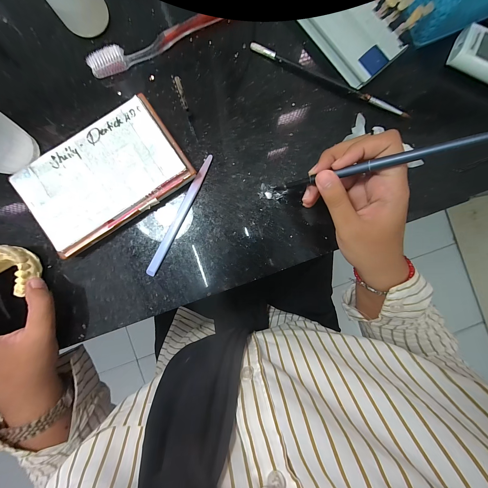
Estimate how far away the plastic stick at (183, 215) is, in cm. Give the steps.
Opposite edges: (212, 155), (149, 276)
Actual span across the view ≈ 14.3 cm
Span in the image = sqrt((212 - 149)^2 + (276 - 155)^2) = 136 px
Focal length ≈ 210 px
Distance = focal length * actual span / span in the image = 210 * 14.3 / 136 = 22.1 cm
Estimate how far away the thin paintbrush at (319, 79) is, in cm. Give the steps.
Opposite edges: (249, 45), (406, 117)
Actual span across the view ≈ 18.6 cm
Span in the image = sqrt((406 - 249)^2 + (117 - 45)^2) = 173 px
Distance = focal length * actual span / span in the image = 210 * 18.6 / 173 = 22.6 cm
